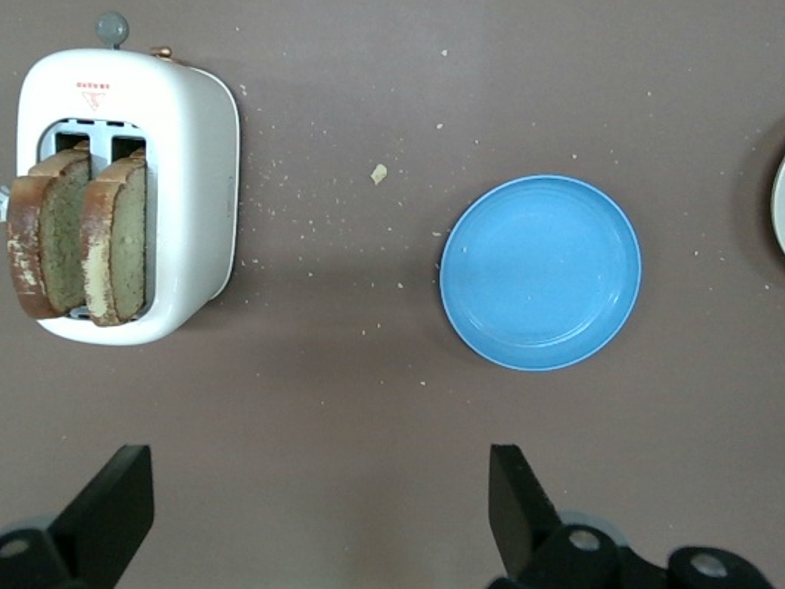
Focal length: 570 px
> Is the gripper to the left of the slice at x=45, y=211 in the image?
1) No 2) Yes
1)
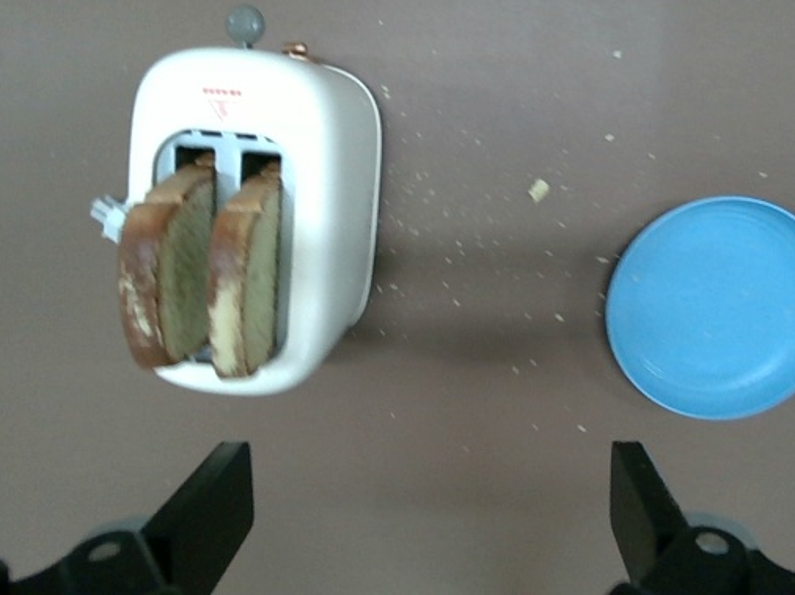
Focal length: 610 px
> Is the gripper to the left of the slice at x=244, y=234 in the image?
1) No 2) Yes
1)
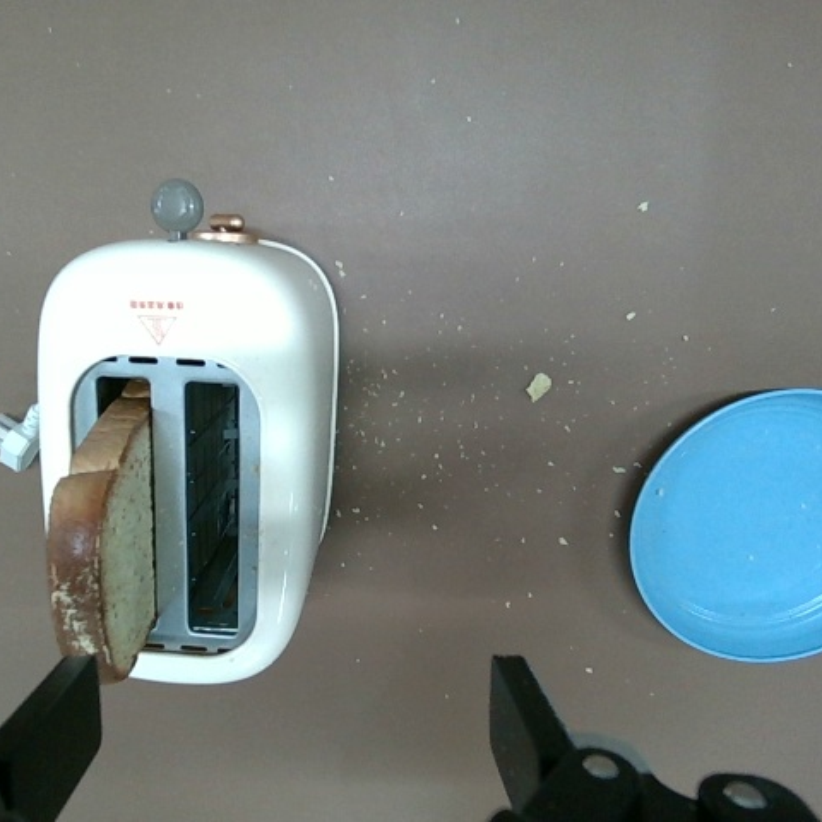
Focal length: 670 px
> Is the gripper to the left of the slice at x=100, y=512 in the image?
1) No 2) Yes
1)
